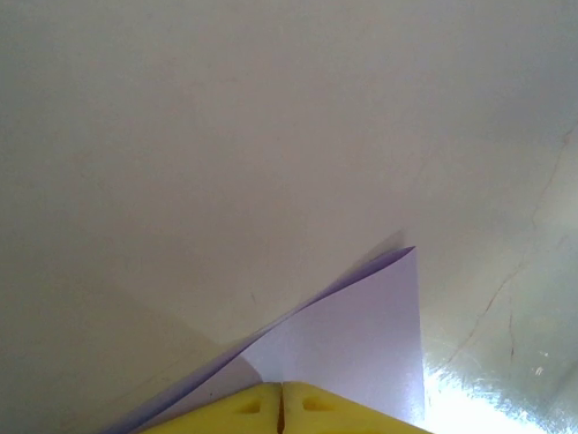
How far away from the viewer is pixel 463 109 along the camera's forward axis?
112mm

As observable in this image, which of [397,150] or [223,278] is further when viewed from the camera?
[397,150]

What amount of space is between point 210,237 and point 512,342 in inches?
5.36

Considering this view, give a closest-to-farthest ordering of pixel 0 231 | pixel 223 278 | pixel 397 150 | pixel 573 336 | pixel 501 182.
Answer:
pixel 0 231, pixel 223 278, pixel 397 150, pixel 501 182, pixel 573 336

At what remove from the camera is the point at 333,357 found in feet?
0.33

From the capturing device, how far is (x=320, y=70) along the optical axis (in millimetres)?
82

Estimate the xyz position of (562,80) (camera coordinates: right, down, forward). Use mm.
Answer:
(83, -41, 141)

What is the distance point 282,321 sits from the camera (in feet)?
0.29

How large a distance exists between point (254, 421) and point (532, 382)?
161 millimetres

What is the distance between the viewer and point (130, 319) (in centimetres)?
6.9

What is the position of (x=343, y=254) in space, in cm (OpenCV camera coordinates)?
(1.1, 0.8, 9.6)

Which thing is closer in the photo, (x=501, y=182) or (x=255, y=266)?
(x=255, y=266)

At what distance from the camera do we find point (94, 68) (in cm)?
5.8

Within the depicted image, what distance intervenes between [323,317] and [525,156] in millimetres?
84

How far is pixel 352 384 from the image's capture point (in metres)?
0.11

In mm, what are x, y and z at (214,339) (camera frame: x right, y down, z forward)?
(-13, 22, 80)

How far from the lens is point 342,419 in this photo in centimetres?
7.2

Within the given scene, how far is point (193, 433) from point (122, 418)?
12 millimetres

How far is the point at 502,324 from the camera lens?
15.5 cm

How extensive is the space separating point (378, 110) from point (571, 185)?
10.9 centimetres

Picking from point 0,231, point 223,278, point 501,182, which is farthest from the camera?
point 501,182

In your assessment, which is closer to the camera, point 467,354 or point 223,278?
point 223,278
